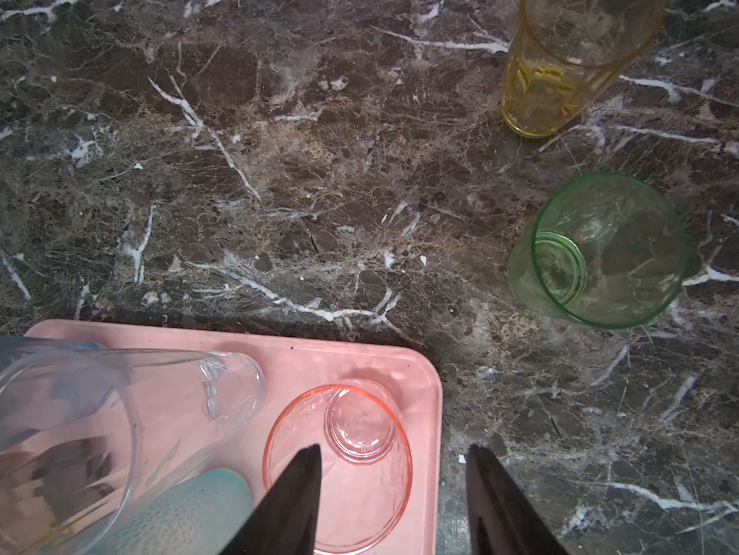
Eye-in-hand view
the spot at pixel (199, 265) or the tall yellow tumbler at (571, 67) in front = the tall yellow tumbler at (571, 67)
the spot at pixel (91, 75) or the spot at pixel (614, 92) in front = the spot at pixel (614, 92)
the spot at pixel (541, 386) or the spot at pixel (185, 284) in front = the spot at pixel (541, 386)
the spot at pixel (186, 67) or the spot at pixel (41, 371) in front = the spot at pixel (41, 371)
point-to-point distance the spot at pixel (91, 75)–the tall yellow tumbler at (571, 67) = 17.3 inches
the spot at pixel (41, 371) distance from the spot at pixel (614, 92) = 16.9 inches
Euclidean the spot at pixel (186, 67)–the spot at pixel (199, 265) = 7.4 inches
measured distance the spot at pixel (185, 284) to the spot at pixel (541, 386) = 12.8 inches
